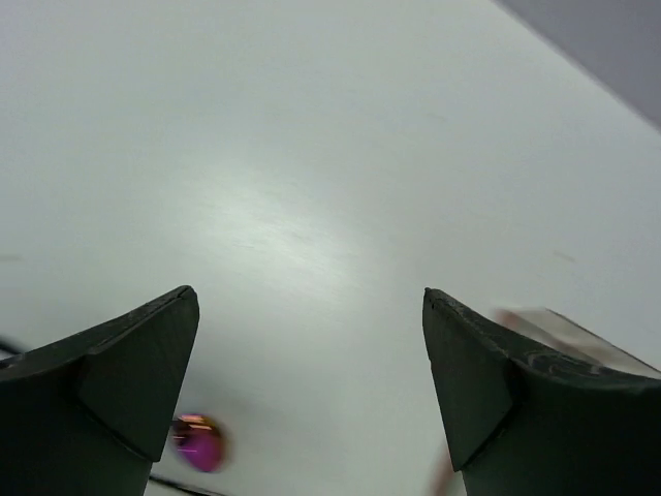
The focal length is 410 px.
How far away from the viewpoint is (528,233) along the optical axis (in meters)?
0.446

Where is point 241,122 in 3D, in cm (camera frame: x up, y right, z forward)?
(11.9, -7.5, 37.3)

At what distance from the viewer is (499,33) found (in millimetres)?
463

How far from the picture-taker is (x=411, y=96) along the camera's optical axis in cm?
42.4

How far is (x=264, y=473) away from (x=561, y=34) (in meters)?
0.551

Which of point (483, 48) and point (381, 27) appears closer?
point (381, 27)

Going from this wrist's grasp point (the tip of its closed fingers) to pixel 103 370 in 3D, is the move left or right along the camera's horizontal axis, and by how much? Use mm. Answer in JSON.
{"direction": "left", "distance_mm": 43}

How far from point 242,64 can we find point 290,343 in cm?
26.3

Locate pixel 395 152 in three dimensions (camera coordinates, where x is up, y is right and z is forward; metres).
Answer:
(0.101, 0.074, 0.412)

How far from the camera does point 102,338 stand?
94 mm

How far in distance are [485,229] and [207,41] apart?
1.098 ft

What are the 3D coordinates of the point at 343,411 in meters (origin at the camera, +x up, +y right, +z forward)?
(-0.147, 0.019, 0.371)

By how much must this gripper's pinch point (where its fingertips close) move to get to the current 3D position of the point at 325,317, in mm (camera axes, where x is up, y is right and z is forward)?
(-44, 8, 226)

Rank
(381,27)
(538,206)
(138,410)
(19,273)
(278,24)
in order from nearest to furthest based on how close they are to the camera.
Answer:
(138,410) → (19,273) → (278,24) → (381,27) → (538,206)

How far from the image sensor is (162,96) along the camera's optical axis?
1.171ft

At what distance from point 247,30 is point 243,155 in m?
0.124

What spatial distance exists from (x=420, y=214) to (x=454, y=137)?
9.6 cm

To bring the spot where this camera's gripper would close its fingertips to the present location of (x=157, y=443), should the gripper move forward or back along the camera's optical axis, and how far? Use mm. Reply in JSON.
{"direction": "back", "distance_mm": 34}

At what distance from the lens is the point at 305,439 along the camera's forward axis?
1.180 feet

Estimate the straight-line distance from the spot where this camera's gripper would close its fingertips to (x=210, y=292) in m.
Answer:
0.222

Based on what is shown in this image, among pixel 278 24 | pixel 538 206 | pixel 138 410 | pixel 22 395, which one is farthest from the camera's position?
pixel 538 206

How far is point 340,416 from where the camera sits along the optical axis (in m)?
0.370

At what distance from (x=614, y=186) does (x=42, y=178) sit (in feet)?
1.981

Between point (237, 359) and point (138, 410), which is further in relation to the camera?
point (237, 359)

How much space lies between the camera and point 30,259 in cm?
31.8

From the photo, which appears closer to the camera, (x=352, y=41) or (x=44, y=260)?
(x=44, y=260)

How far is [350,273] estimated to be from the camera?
0.386m
